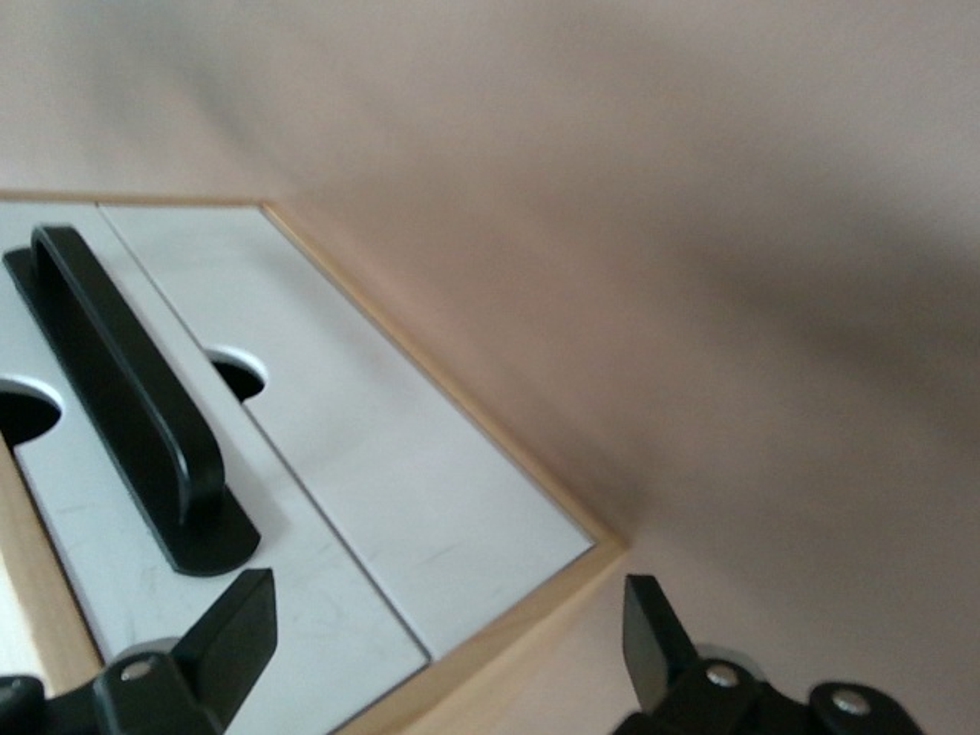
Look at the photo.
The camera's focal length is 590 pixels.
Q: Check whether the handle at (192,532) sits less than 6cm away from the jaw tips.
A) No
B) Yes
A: A
